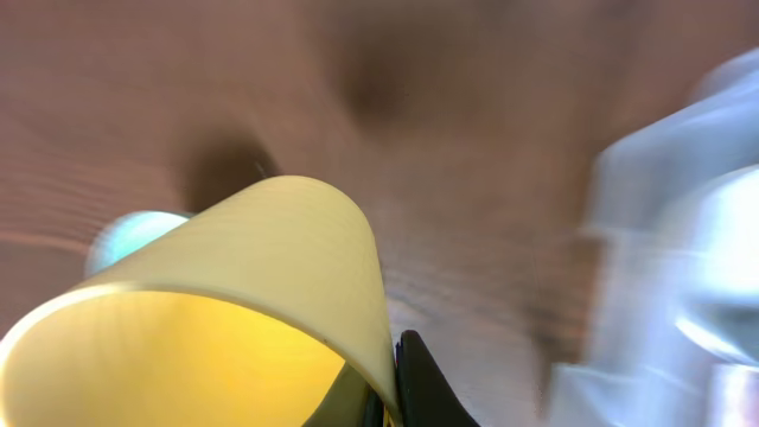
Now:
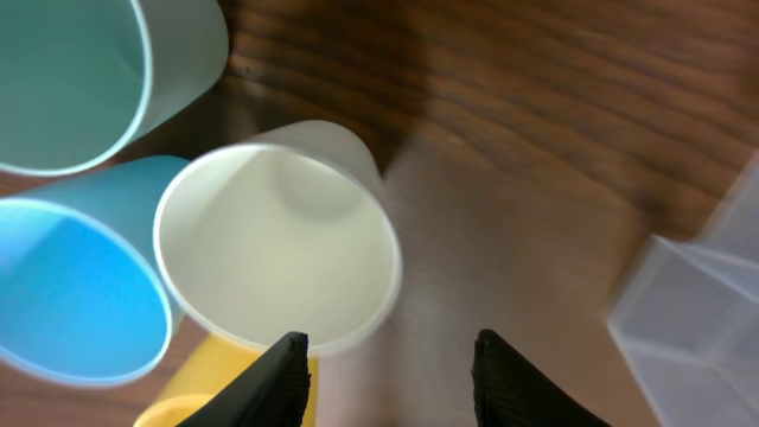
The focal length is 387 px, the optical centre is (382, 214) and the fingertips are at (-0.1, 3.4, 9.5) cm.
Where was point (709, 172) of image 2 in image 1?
[573, 313]
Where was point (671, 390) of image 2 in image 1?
out of view
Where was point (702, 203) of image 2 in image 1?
[577, 334]
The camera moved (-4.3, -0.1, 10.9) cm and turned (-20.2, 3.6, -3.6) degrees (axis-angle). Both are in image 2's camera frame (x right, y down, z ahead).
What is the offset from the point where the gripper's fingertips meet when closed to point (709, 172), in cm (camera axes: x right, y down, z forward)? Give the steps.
Same point in image 1: (573, 313)
Lens distortion: small
With the camera's turn undone = (573, 313) rotated by (20.2, -3.6, 3.6) degrees = (536, 184)
Disparity in x = 536 - 709 = -173 px
Pixels from centre = 536 - 382 = 154 px
Depth = (focal length · move right - pixels from centre · move ahead) / disparity = (387 · (-4.3) - 154 · 10.9) / (-173) = (-1664.1 - 1678.6) / (-173) = -3342.7 / (-173) = 19.3 cm
Right of the camera ≈ 16.6 cm
Down from the camera ≈ -2.1 cm
Offset = (right, down, depth) - fingertips = (16.6, -2.1, 19.3) - (-0.1, 3.4, 9.5) = (16.7, -5.5, 9.8) cm
Between the fingers? no
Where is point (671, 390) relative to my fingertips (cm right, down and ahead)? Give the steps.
Same point in image 1: out of view, so can't triangulate
Depth by eye ≈ 24.4 cm
Right of the camera ≈ 18.5 cm
Down from the camera ≈ 11.3 cm
Offset = (right, down, depth) - fingertips = (18.5, 11.3, 24.4) - (-0.1, 3.4, 9.5) = (18.6, 7.9, 14.9) cm
Between the fingers? no
